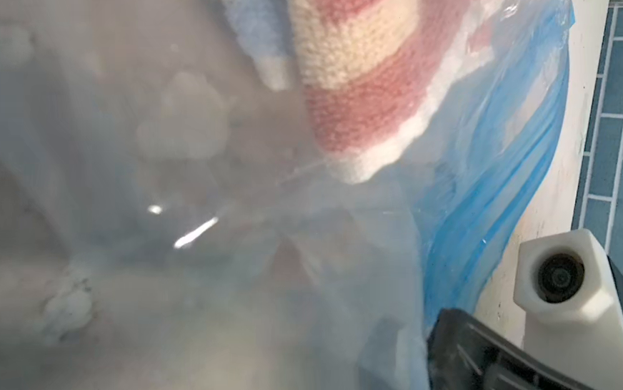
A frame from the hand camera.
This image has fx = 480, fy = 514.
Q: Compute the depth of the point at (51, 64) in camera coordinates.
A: 3.2 inches
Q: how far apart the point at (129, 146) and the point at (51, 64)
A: 0.7 inches
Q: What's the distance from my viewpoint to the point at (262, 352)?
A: 5.1 inches
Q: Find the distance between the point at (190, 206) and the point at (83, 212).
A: 0.8 inches
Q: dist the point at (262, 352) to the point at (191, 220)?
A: 1.7 inches
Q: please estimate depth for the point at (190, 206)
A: 4.0 inches
